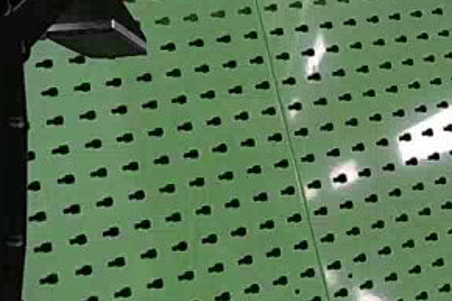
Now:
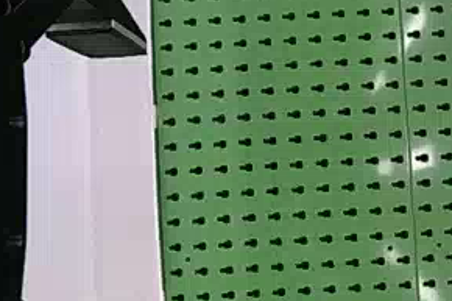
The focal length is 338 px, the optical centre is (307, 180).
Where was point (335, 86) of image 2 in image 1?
[232, 116]
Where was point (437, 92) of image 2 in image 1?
[343, 108]
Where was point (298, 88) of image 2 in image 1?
[191, 123]
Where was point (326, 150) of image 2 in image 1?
[233, 187]
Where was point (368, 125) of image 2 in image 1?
[275, 153]
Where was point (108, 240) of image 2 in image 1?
out of view
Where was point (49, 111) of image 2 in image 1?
out of view
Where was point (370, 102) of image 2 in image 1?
[273, 128]
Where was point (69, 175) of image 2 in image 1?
out of view
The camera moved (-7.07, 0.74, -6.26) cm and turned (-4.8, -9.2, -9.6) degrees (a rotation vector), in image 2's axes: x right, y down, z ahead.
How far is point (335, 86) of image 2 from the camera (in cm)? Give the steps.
Same point in image 1: (232, 116)
Lens distortion: small
With the camera's turn undone = (232, 116) rotated by (4.8, 9.2, 9.6) degrees = (300, 81)
Parallax in x = 300 − 335 = -35 px
Pixels from centre = 300 − 307 = -7 px
Depth = (focal length × move right − pixels from centre × move ahead) / parallax = (338 × (-7.07) − (-7) × (-6.26)) / (-35) = (-2389.66 − 43.82) / (-35) = -2433.48 / (-35) = 69.5 cm
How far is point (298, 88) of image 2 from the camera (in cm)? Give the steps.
Same point in image 1: (191, 123)
Lens distortion: small
With the camera's turn undone = (191, 123) rotated by (4.8, 9.2, 9.6) degrees = (260, 82)
Parallax in x = 260 − 298 = -38 px
Pixels from centre = 260 − 307 = -47 px
Depth = (focal length × move right − pixels from centre × move ahead) / parallax = (338 × (-7.07) − (-47) × (-6.26)) / (-38) = (-2389.66 − 294.22) / (-38) = -2683.88 / (-38) = 70.6 cm
